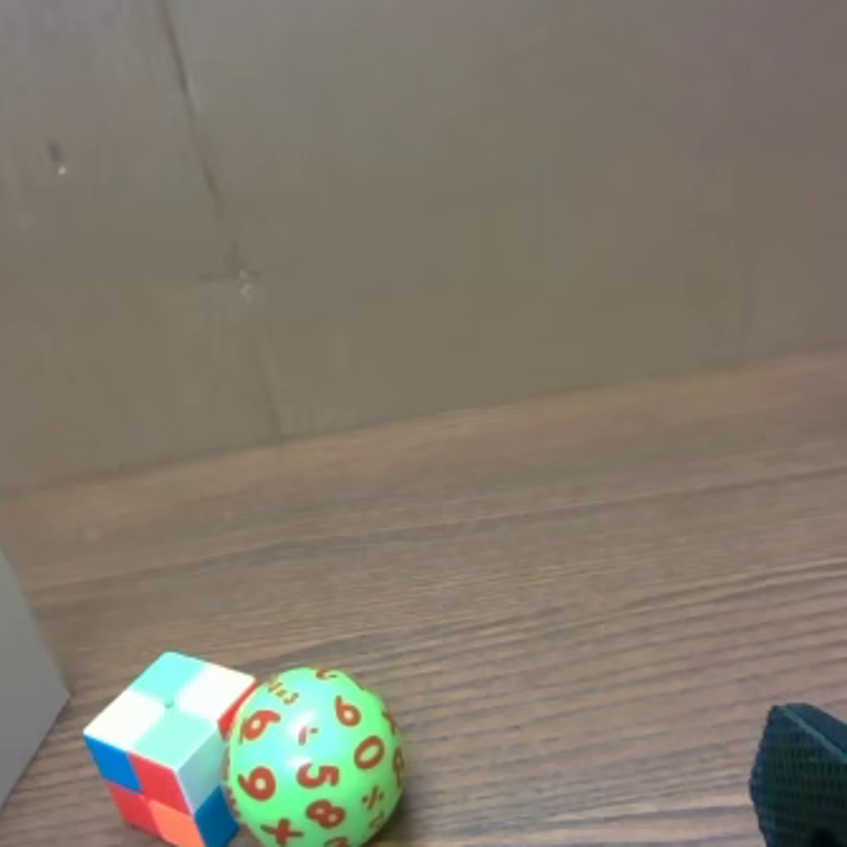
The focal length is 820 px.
### If the robot moves its gripper to the right, does the gripper move toward the green numbered ball?
nope

### With the colourful puzzle cube at (155, 737) as the goal, is the required motion of the green numbered ball to the left or to the right in the image?
left

